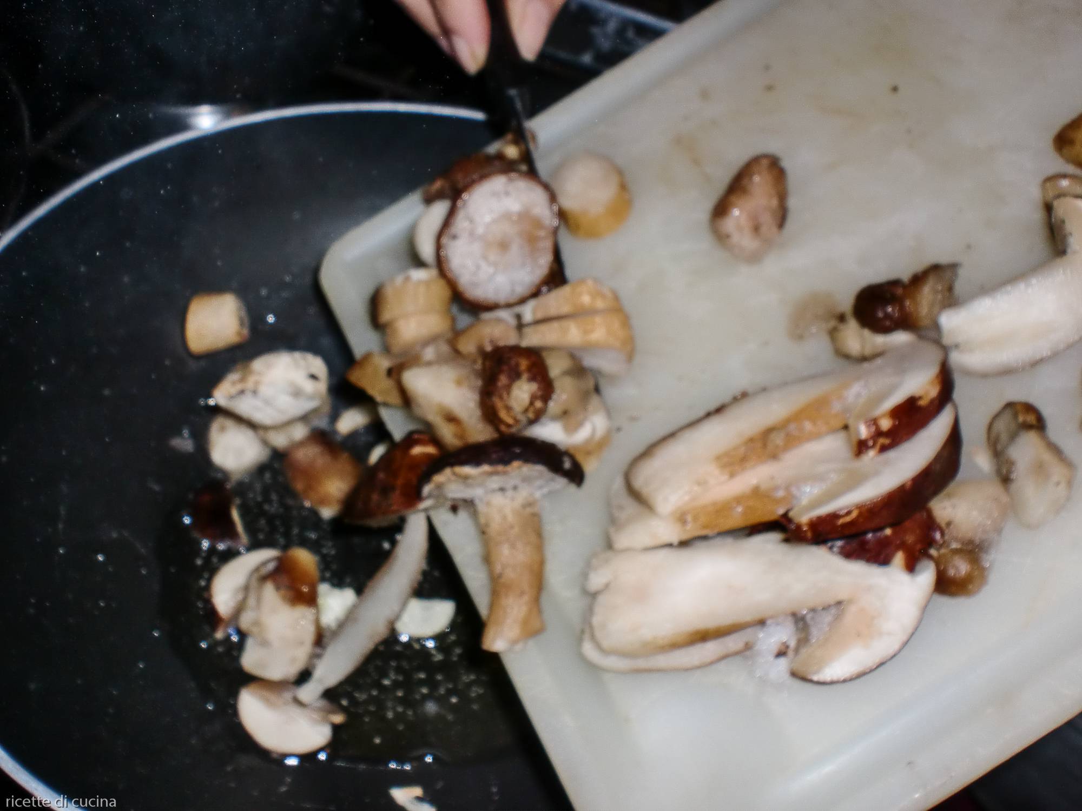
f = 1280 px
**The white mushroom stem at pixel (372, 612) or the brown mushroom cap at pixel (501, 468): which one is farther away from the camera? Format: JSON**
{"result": "white mushroom stem"}

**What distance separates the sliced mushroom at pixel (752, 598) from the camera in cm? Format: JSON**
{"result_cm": 40.4}

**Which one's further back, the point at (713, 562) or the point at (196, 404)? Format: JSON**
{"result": "point at (196, 404)"}

